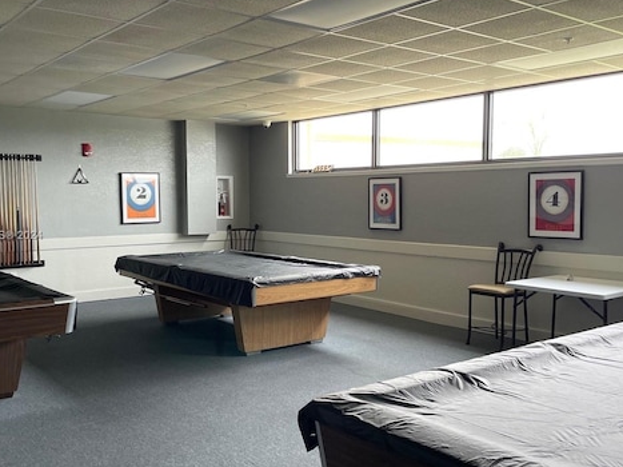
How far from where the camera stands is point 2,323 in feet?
11.5

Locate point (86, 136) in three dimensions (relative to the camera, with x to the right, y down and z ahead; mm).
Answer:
(-2751, -1179, 7532)

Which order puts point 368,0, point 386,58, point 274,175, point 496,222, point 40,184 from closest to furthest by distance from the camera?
1. point 368,0
2. point 386,58
3. point 496,222
4. point 40,184
5. point 274,175

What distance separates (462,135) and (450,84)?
0.82 meters

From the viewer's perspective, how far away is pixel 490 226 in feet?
19.8

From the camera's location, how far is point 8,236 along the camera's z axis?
22.8ft

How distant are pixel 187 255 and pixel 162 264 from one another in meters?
1.00

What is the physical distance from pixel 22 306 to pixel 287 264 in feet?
8.65

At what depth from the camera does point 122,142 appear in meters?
7.84

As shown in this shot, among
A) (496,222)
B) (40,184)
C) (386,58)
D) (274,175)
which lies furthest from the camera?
(274,175)

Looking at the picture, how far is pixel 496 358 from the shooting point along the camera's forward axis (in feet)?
7.09

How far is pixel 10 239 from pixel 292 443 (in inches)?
198

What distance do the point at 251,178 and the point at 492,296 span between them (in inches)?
173

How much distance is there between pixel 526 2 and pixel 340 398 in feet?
8.43

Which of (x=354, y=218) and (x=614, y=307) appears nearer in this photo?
(x=614, y=307)

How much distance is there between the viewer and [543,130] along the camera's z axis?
571 cm

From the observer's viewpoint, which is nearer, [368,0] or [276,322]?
[368,0]

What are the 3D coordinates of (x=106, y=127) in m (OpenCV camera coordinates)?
(-2.56, -1.32, 7.70)

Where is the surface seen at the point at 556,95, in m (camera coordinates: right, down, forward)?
(2.21, -1.24, 5.64)

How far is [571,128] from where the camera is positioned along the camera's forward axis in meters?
5.52

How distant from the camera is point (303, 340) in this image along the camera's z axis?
539 cm

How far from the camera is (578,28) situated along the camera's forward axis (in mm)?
3870
